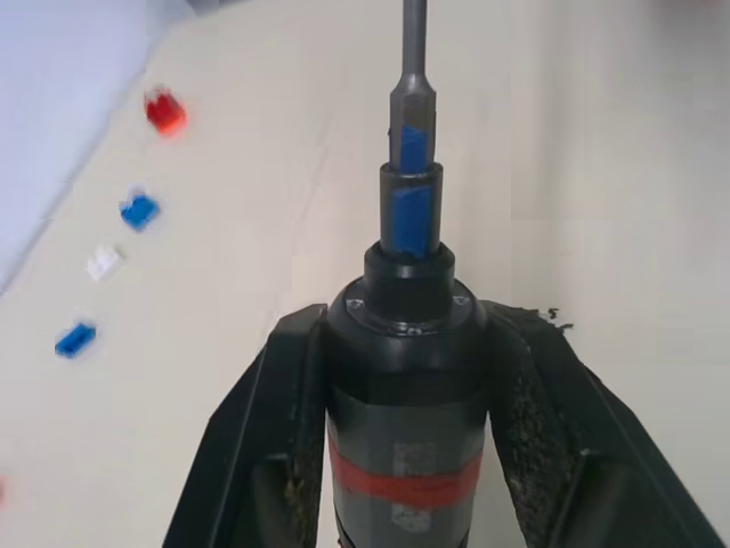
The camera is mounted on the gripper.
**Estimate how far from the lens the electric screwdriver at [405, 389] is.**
Approx. 76 millimeters

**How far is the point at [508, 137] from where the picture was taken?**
Approx. 308 millimeters

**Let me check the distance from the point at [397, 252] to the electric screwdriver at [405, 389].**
Approx. 23 millimeters

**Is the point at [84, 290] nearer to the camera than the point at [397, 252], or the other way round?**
The point at [397, 252]

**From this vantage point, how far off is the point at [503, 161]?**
Approx. 299 millimeters

